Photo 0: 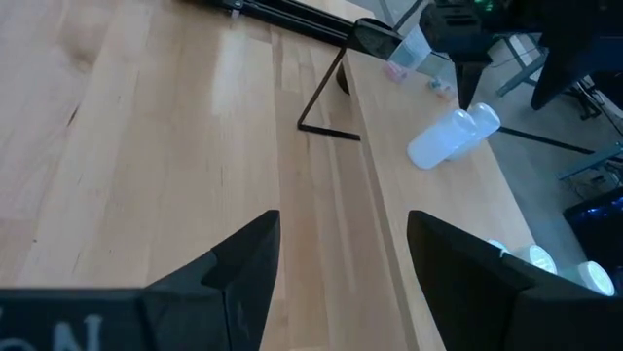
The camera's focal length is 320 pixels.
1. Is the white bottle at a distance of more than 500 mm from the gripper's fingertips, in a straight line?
No.
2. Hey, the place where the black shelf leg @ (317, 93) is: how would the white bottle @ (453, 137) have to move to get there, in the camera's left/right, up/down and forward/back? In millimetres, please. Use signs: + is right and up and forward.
-120, 76, 146
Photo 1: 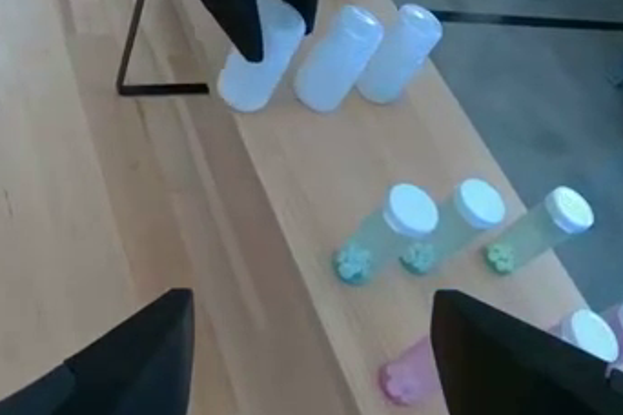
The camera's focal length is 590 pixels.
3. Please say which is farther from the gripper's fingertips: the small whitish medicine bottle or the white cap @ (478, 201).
white cap
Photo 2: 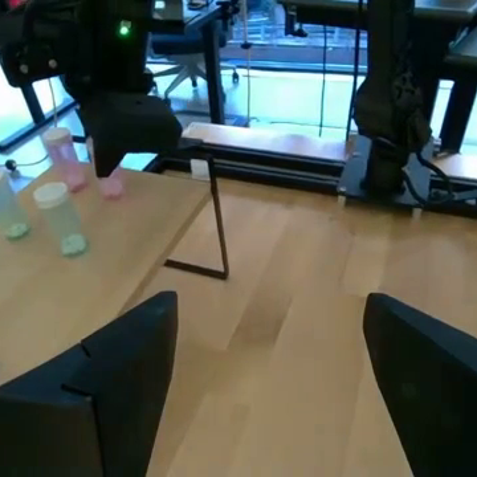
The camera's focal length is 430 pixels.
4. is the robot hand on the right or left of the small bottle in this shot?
right
